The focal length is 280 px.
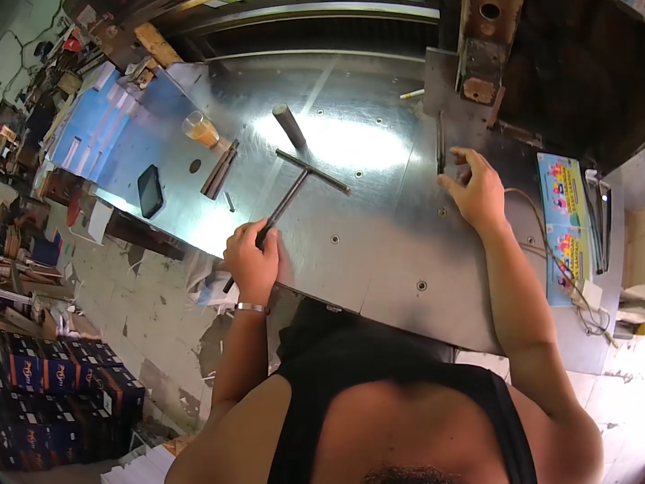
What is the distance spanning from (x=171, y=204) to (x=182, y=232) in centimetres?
10.3

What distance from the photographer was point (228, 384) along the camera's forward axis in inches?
15.31

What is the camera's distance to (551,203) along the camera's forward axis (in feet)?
1.271

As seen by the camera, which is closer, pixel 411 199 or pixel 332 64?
pixel 411 199

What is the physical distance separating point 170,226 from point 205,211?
0.373ft

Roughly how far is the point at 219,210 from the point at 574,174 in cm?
76.0

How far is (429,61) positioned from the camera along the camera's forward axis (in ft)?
1.225

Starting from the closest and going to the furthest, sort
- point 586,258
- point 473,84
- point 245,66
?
1. point 473,84
2. point 586,258
3. point 245,66

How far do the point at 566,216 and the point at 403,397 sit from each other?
46.0cm

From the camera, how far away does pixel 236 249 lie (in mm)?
487

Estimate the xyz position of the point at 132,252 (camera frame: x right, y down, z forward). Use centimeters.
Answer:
(-130.6, 7.4, 158.1)

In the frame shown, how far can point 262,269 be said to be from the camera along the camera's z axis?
0.470 meters

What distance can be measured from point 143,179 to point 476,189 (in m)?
0.821

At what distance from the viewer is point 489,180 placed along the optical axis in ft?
1.217

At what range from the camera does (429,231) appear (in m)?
0.461

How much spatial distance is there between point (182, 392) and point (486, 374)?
1.628 meters

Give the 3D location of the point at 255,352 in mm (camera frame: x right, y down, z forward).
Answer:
(-115, 181, 430)

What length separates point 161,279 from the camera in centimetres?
148.9

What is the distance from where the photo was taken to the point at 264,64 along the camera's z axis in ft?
2.183

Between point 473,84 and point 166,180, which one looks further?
point 166,180

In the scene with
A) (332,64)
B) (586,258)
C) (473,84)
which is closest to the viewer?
(473,84)

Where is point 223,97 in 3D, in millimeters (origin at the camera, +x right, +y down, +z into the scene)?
(-291, -407, 684)

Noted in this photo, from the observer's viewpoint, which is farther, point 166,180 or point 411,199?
point 166,180
